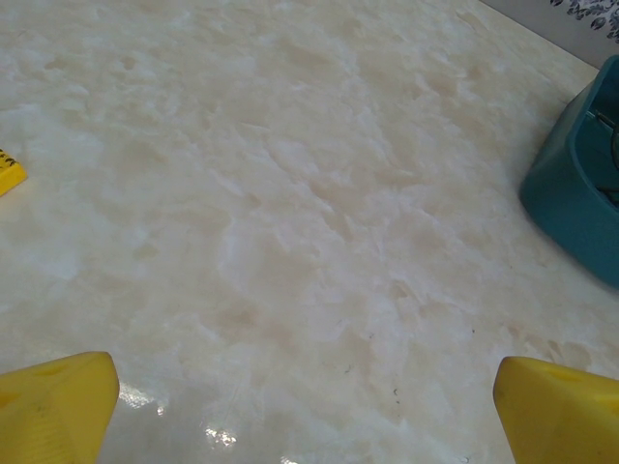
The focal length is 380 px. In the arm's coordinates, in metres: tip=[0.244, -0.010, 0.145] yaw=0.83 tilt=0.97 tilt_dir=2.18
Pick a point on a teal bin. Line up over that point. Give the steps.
Teal bin: at (571, 184)
Going straight down, the gripper lands at: (226, 405)
Offset right in the picture ≈ 0.237 m
Offset up in the picture ≈ 0.159 m
Picture right, in the arm's axes = (cos(yaw), sin(yaw)) = (cos(0.83), sin(0.83)) = (0.675, 0.738)
Picture up, in the arm's axes = (-sin(yaw), cos(yaw)) = (-0.738, 0.675)
Move = offset right × picture right + offset up × picture up = 0.237 × (0.675, 0.738) + 0.159 × (-0.738, 0.675) = (0.043, 0.282) m
Goal = tip + move = (0.244, -0.010) + (0.043, 0.282) = (0.287, 0.272) m
Distance to move = √(0.043² + 0.282²) = 0.285 m
Lined up to begin with (within 0.02 m)? 0.285 ≥ 0.02, so no
